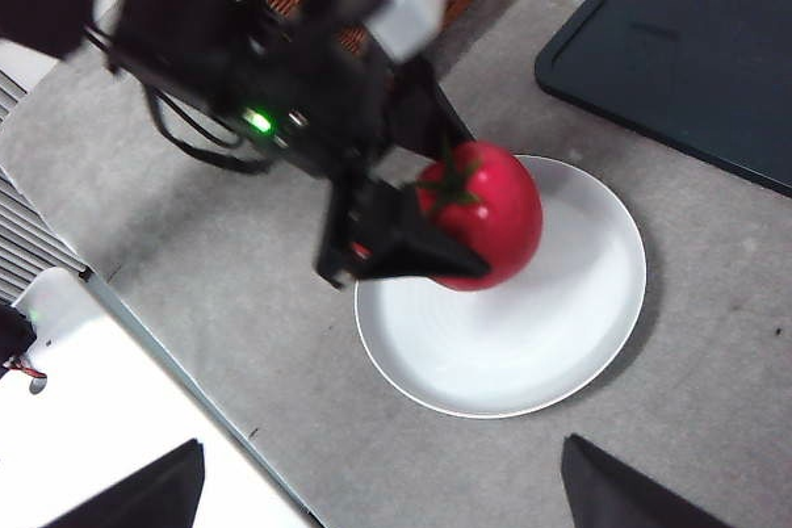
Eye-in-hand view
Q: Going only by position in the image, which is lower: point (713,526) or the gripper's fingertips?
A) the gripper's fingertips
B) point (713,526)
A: B
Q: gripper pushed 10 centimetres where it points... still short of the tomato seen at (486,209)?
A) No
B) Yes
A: B
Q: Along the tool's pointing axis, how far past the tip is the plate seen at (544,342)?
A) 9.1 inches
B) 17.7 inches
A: A
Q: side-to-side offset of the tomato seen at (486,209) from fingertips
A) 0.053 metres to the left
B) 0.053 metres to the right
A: B
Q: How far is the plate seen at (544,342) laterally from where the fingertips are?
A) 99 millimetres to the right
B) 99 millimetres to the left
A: A
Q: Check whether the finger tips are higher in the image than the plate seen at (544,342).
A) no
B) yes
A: A
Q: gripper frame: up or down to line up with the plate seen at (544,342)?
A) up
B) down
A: B
